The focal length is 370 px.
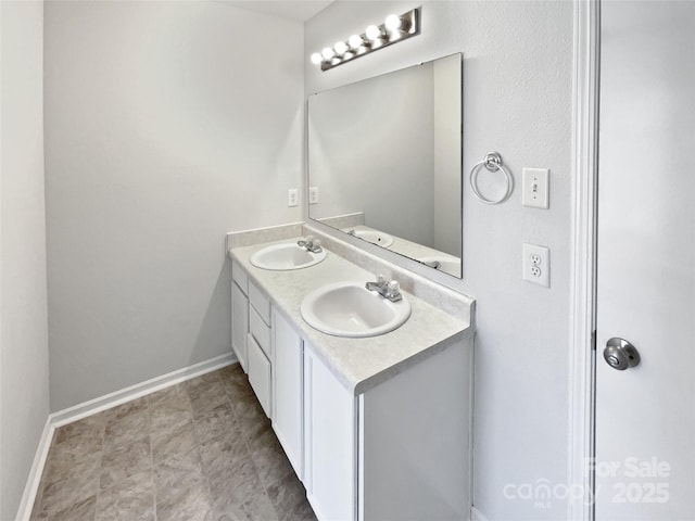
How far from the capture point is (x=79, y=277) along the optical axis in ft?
6.41

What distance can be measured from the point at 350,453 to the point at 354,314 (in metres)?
0.67

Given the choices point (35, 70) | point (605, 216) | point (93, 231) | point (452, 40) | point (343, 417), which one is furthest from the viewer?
point (93, 231)

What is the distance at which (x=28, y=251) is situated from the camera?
5.13 feet

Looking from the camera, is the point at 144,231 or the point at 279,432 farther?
the point at 144,231

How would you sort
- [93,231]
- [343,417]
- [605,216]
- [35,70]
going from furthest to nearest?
[93,231] → [35,70] → [343,417] → [605,216]

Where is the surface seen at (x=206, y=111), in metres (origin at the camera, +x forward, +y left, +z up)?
(2.17, 0.82, 0.88)

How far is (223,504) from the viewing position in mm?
1528

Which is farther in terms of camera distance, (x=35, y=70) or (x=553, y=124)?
(x=35, y=70)

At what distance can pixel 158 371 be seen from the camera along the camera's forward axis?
7.47 feet

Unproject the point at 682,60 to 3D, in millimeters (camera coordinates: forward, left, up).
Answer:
(799, -723, 432)

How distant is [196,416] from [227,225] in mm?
1133

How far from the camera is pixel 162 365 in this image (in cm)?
229

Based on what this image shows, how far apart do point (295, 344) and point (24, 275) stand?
3.76 feet

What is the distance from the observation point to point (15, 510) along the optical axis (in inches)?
54.3

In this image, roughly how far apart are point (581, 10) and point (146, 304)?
2.34 meters

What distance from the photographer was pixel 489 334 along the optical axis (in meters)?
1.31

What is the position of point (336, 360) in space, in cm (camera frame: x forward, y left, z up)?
(112, 3, -30)

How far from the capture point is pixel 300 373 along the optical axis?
1.40 m

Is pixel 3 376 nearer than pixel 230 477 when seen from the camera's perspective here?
Yes

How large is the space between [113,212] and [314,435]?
159cm

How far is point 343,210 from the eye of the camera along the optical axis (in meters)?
2.16

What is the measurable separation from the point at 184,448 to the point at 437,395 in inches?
52.2
